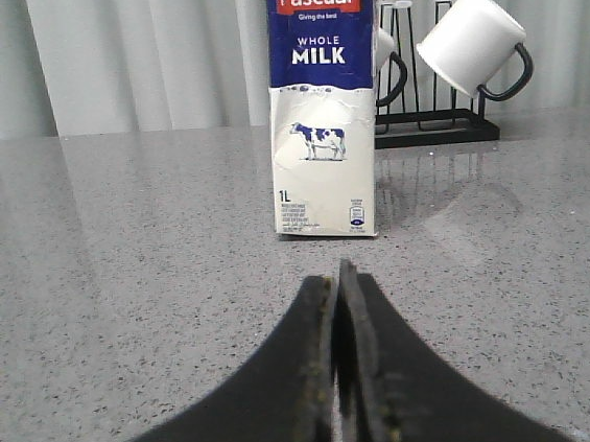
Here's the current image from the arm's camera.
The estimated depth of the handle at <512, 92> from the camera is 57.0 centimeters.
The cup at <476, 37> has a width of 11.7 centimeters.
